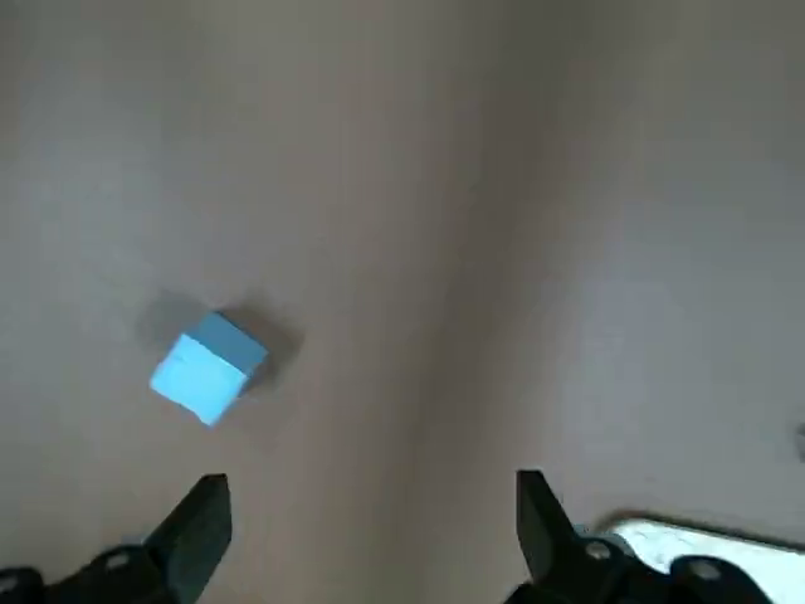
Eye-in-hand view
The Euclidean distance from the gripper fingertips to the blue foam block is 10.2 inches.
